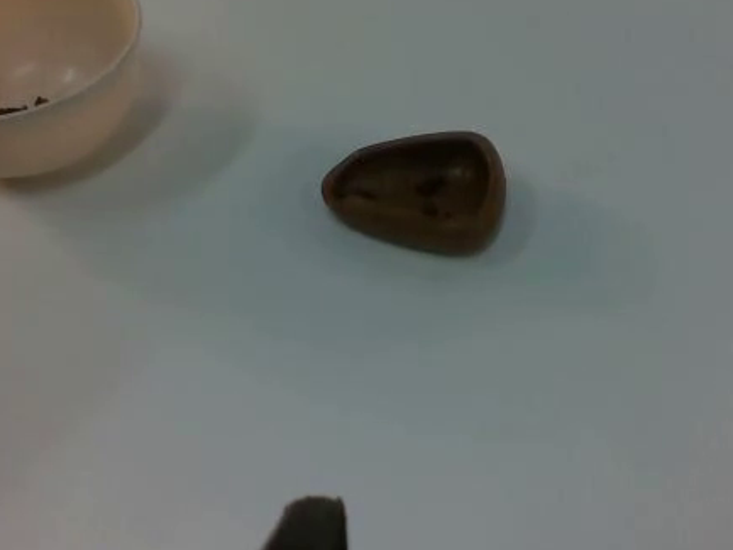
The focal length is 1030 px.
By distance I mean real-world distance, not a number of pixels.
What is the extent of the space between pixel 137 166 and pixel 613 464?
30.6cm

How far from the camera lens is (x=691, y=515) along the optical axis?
417 millimetres

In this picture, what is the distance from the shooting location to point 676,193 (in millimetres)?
542

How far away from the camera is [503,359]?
0.47m

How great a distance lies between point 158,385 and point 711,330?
25.8cm

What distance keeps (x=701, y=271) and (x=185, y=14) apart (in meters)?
0.37

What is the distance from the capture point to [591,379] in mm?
465

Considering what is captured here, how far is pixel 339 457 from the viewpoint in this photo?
44.5 centimetres

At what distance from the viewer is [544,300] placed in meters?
0.50

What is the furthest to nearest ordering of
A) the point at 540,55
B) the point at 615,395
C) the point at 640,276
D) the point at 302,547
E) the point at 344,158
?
the point at 540,55, the point at 344,158, the point at 640,276, the point at 615,395, the point at 302,547

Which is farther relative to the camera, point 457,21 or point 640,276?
point 457,21

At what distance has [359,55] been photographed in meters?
0.64

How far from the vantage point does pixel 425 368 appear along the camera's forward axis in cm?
47.4

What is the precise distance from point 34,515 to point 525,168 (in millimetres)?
302

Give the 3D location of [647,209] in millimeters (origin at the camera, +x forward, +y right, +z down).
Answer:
(535, 146, -34)

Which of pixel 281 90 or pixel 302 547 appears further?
pixel 281 90

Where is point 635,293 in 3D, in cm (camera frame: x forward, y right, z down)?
(49.7, 13.0, 0.9)

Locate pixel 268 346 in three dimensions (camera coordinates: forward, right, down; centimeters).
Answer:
(48.8, -4.6, 3.4)

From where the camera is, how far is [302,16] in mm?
666

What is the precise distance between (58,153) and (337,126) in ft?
0.50

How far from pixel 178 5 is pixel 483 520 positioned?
1.360 ft

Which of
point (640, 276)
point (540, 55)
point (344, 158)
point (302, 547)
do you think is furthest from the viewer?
point (540, 55)

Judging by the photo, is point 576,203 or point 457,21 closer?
point 576,203
